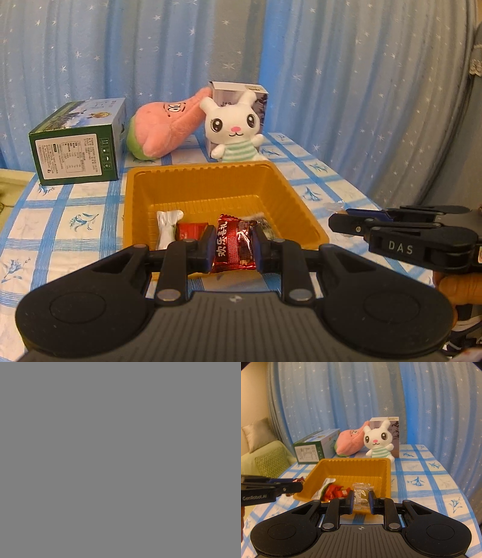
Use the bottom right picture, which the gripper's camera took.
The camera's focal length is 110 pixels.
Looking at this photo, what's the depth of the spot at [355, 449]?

22.6 inches

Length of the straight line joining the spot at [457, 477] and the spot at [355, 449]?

29.8 inches

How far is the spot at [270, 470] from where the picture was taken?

36.1 inches

